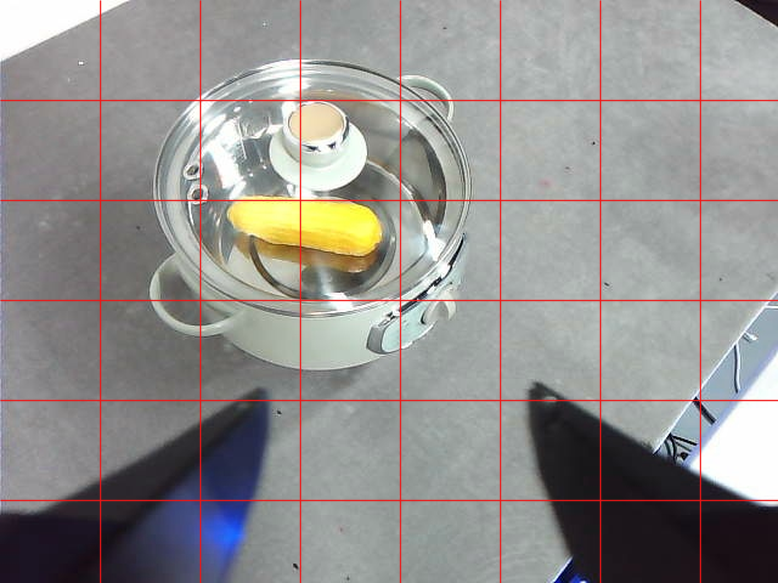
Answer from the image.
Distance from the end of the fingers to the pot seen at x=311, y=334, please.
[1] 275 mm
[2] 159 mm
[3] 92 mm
1
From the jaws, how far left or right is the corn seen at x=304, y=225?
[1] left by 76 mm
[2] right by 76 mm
1
